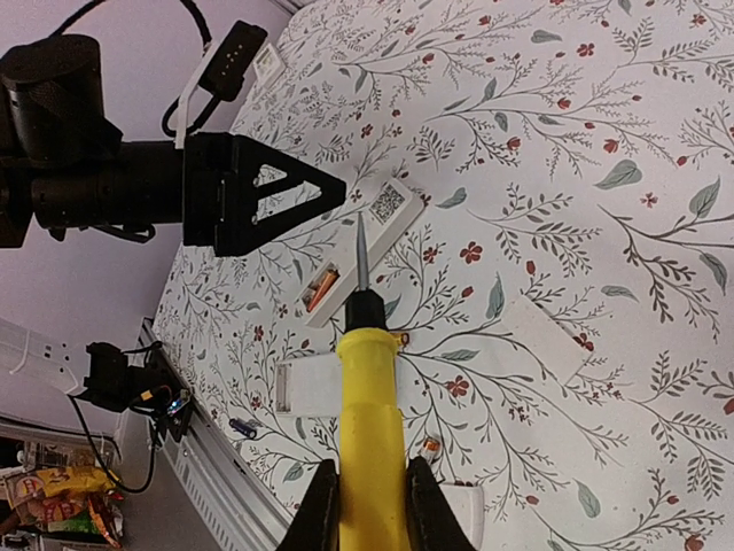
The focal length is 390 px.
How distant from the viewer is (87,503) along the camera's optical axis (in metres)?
0.587

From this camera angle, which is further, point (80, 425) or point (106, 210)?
point (80, 425)

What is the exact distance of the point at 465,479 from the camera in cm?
23.0

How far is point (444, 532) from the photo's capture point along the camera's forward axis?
59 millimetres

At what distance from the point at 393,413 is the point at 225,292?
44.5cm

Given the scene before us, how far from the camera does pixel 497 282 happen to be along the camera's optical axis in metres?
0.259

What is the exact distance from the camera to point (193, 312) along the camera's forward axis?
0.545 meters

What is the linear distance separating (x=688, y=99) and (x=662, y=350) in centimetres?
17.5

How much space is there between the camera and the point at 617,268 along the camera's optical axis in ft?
0.677

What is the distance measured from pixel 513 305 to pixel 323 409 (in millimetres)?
169

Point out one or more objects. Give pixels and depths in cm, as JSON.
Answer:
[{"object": "flat white cover plate", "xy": [539, 339], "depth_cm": 22.4}]

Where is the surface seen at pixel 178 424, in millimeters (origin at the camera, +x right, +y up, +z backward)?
(-263, -207, -471)

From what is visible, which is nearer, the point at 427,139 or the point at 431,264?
the point at 431,264

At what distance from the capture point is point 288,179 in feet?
1.045

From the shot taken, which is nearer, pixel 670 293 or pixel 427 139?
pixel 670 293

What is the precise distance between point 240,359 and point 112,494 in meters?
0.531

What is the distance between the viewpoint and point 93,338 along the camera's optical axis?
62.5 cm

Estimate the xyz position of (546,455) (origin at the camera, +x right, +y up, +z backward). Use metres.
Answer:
(0.107, -0.109, -0.203)
